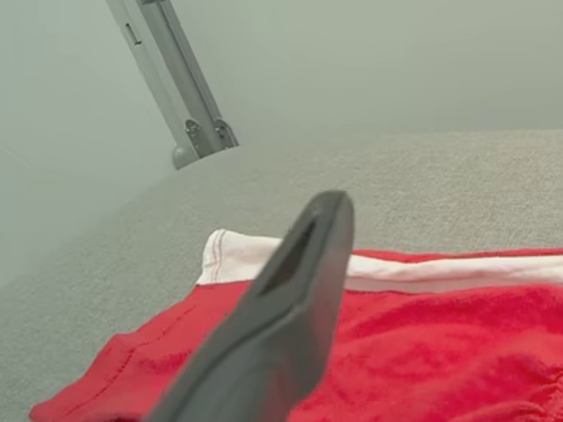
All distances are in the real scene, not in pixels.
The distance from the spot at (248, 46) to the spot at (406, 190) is 73.2 cm.
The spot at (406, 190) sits 47.3 cm from the camera.
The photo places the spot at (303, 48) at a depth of 106.4 cm.
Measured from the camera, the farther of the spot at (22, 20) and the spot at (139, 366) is the spot at (22, 20).
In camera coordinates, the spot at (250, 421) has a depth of 7.6 cm.
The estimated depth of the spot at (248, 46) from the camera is 113.9 cm.
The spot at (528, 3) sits 77.3 cm from the camera.
